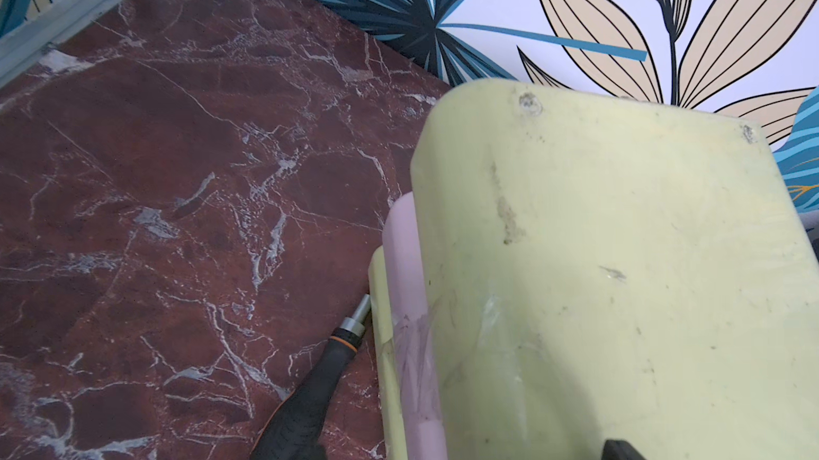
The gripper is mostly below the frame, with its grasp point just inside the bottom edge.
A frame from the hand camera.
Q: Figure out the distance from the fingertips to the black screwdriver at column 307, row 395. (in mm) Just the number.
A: 200
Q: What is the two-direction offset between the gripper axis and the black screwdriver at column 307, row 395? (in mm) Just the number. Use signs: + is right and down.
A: (-111, 112)
